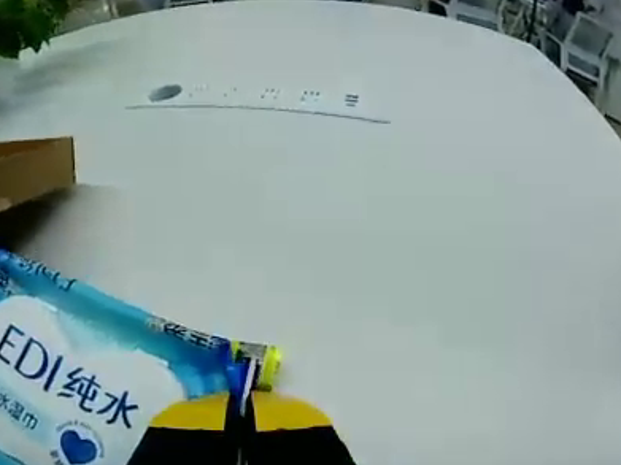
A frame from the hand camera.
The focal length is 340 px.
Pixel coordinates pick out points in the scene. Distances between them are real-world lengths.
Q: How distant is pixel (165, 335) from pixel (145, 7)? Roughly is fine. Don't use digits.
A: Two hundred five inches
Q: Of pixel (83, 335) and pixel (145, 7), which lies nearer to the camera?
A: Pixel (83, 335)
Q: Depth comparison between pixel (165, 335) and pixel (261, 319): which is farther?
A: Pixel (261, 319)
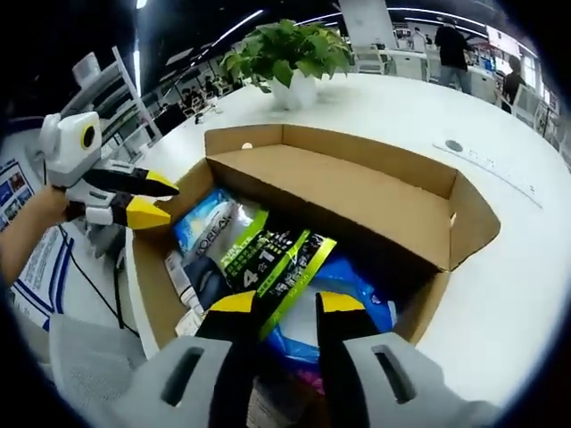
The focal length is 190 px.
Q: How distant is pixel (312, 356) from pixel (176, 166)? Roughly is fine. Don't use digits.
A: Twenty-five inches
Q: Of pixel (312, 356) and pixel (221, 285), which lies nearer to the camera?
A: Pixel (312, 356)
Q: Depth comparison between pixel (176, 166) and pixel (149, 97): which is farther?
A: Pixel (149, 97)
